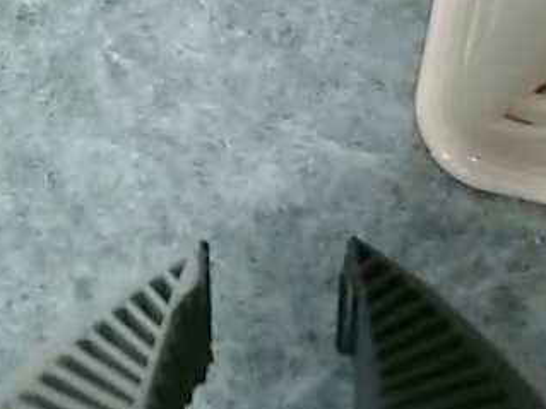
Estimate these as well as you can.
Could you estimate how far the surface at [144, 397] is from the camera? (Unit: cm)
The surface at [144, 397] has a depth from the camera of 9.5 cm.
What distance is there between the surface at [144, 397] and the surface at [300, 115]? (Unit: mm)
The direct distance between the surface at [144, 397] and the surface at [300, 115] works out to 83 mm.
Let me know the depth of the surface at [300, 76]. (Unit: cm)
The estimated depth of the surface at [300, 76] from the camera is 16.5 cm.
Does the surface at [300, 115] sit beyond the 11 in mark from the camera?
no
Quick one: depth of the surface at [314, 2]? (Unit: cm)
The estimated depth of the surface at [314, 2] from the camera is 16.8 cm.
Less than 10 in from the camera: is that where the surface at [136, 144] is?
yes
